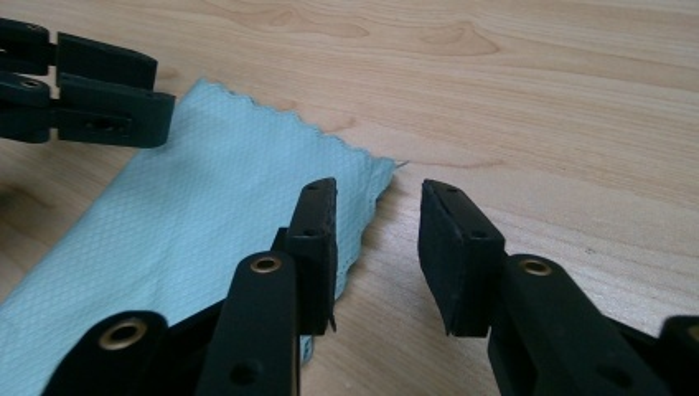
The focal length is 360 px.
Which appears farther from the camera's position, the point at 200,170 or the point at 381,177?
the point at 200,170

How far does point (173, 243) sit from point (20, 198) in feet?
0.33

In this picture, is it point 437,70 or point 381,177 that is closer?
point 381,177

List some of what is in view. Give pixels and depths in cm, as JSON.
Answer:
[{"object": "cloth", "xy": [205, 198], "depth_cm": 15.9}]

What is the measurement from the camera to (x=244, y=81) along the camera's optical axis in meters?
0.19

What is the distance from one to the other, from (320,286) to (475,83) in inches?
5.11

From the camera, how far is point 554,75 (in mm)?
155

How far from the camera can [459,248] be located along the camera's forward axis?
2.82 inches

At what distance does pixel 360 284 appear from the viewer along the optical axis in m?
0.13

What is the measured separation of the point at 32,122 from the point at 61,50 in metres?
0.06

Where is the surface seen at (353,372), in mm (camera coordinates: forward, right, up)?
(114, 2, -55)

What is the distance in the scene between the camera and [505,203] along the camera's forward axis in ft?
0.43

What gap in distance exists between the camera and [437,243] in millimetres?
84

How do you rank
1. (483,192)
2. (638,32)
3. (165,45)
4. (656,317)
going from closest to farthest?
(656,317) < (483,192) < (638,32) < (165,45)

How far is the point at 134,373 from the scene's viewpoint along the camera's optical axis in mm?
47

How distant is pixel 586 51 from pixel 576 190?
73mm

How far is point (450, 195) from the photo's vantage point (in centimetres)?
8.7

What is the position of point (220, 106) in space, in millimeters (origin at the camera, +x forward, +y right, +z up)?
(175, -63, 45)
